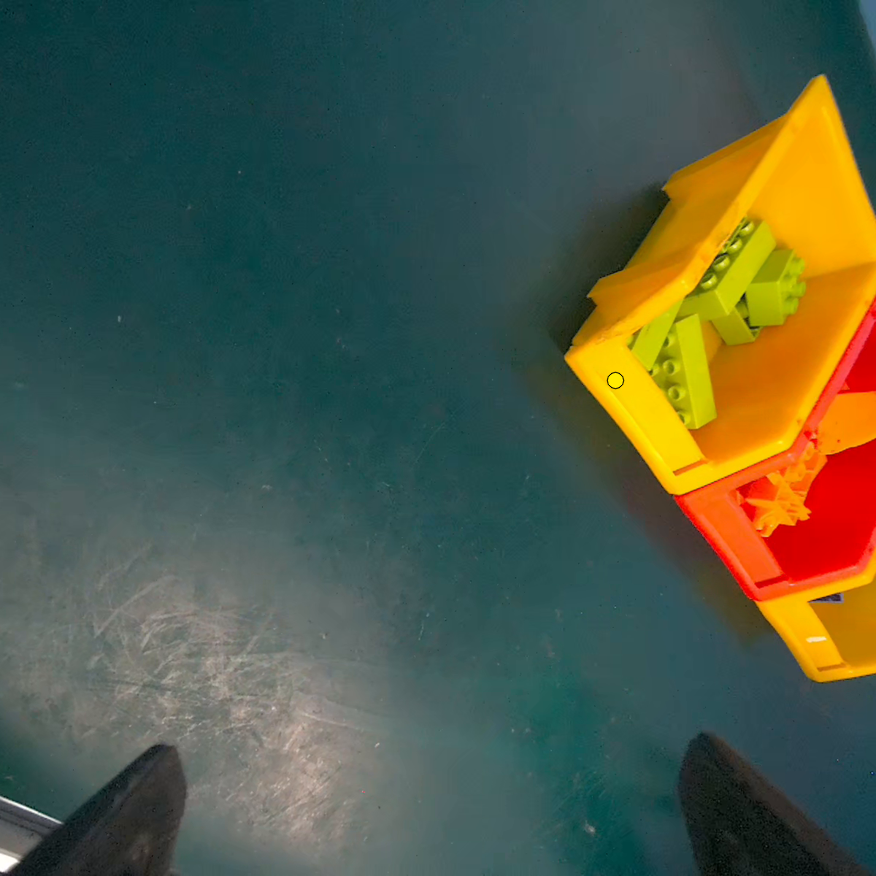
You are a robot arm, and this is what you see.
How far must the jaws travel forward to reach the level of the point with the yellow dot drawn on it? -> 0.198 m
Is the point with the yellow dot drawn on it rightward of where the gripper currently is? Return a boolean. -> true
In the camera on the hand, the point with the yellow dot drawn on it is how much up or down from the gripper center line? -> up: 0.008 m
